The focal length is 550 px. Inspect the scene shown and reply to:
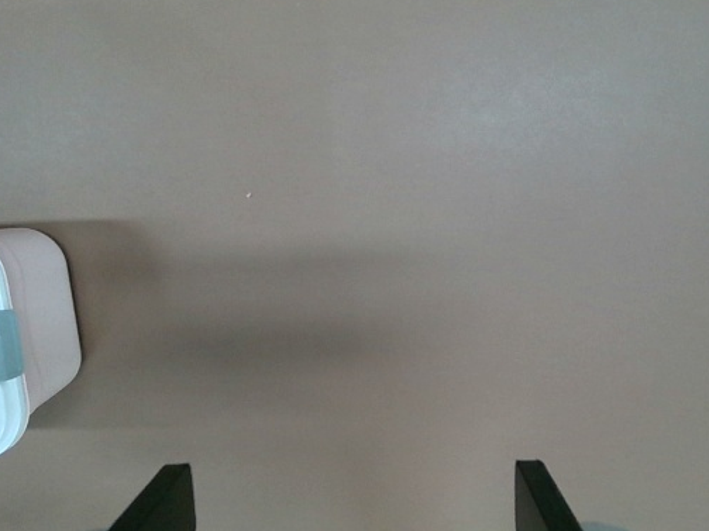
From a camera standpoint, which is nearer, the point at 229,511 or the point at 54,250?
the point at 54,250

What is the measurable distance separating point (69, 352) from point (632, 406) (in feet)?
2.16

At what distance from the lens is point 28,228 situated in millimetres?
647

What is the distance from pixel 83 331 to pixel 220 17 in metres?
0.40

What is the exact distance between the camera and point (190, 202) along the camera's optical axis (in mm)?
637

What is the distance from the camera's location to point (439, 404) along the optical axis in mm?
642

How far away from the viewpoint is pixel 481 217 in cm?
59.8

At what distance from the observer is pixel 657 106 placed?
0.55m

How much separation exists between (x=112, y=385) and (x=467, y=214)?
480 mm

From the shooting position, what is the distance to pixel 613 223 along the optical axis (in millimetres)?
580

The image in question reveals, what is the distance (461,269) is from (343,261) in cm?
13.5

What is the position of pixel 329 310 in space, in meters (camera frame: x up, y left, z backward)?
(-0.053, 0.029, -0.639)

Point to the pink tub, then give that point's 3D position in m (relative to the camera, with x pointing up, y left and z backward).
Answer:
(41, 314), at (-0.052, 0.327, -0.590)

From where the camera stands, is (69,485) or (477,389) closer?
(477,389)

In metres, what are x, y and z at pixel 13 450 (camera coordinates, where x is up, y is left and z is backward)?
(-0.239, 0.439, -0.725)

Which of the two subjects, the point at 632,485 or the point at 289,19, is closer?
the point at 289,19

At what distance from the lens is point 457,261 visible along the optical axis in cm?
61.0

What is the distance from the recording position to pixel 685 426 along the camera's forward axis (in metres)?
0.61
